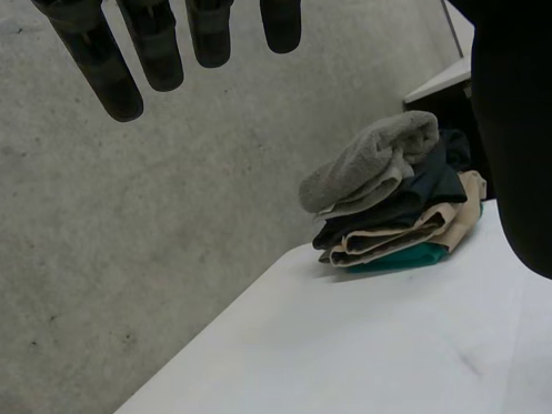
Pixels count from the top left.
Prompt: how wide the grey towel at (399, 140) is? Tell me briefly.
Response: The grey towel at (399, 140) measures 90 millimeters across.

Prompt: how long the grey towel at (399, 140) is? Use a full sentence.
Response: The maximum extent of the grey towel at (399, 140) is roughly 234 millimeters.

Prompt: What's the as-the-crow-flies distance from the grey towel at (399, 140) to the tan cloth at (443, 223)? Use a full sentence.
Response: As the crow flies, the grey towel at (399, 140) to the tan cloth at (443, 223) is 133 millimeters.

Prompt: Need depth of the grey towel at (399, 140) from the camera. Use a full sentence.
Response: The grey towel at (399, 140) lies at roughly 614 millimeters from the camera.

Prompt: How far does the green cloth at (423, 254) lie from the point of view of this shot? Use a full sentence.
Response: The scene depth at the green cloth at (423, 254) is 614 millimeters.

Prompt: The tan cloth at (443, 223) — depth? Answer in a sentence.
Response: The camera's distance to the tan cloth at (443, 223) comes out to 575 millimeters.

